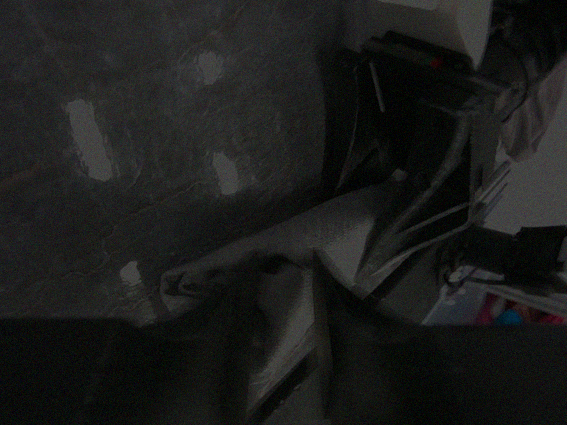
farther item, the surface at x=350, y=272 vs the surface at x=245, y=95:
the surface at x=350, y=272
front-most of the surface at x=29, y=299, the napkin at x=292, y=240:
the surface at x=29, y=299
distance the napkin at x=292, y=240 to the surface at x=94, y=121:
10.4 centimeters
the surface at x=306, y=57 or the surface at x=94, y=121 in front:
the surface at x=94, y=121
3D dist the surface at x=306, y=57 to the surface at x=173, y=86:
8.4 centimeters
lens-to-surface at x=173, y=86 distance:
13.6 centimeters
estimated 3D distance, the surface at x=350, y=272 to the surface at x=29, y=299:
15.0 centimeters
